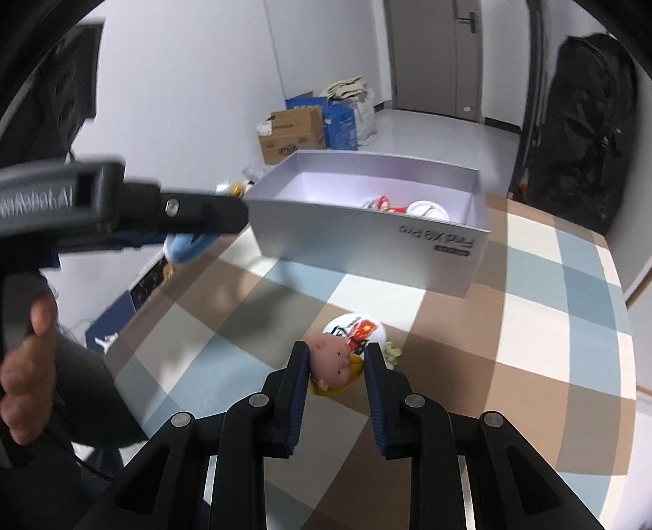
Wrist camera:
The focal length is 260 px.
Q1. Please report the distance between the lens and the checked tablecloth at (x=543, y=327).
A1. It's about 140 millimetres away.

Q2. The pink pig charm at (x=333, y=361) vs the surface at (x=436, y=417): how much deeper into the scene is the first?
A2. It's 41 millimetres farther away.

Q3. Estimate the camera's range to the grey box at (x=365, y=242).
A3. That's 178 millimetres.

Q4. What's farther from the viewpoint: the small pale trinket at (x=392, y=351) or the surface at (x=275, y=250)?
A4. The surface at (x=275, y=250) is the more distant one.

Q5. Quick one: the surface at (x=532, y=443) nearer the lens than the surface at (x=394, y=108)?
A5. yes

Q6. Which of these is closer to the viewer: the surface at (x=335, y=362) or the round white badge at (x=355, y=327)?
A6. the surface at (x=335, y=362)

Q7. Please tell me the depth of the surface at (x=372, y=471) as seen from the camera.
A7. It's about 104 millimetres away.

